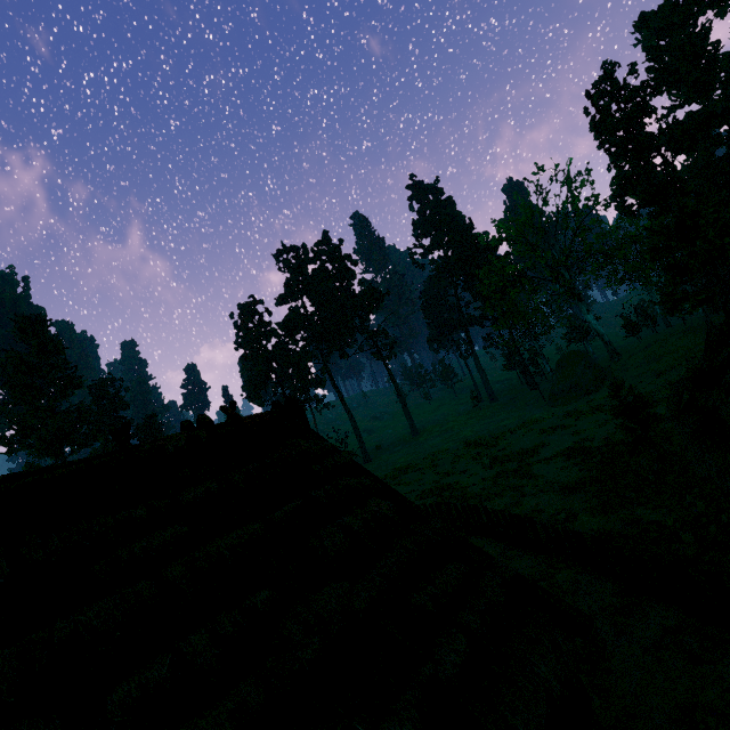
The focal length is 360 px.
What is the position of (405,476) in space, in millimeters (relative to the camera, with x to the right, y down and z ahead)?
(3602, 9893, 32469)

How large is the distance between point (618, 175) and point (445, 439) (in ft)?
103

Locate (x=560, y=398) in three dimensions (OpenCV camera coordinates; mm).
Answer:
(20918, 3598, 39031)

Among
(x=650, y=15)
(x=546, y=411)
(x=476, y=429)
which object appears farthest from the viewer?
(x=650, y=15)

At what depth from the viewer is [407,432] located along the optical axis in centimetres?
6209

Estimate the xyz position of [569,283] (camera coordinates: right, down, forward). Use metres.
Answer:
(22.16, -8.83, 39.50)

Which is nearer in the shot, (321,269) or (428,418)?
(321,269)

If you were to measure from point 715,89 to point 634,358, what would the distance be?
4494cm

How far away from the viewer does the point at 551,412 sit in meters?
36.7

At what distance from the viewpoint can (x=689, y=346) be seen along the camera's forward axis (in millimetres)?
31312

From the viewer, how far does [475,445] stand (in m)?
33.8

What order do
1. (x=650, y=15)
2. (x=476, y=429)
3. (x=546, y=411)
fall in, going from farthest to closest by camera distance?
1. (x=650, y=15)
2. (x=476, y=429)
3. (x=546, y=411)

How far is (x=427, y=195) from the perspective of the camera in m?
69.8

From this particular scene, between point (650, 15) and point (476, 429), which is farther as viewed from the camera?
point (650, 15)

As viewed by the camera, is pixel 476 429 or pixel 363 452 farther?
pixel 363 452

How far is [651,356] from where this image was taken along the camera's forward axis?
3441cm

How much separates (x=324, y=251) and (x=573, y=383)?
143ft

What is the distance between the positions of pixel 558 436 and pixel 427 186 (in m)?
53.0

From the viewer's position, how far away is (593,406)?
31734 mm

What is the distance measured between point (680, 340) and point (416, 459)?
26830mm

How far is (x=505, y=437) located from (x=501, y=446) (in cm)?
246

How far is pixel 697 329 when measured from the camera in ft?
109

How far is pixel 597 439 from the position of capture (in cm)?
2158
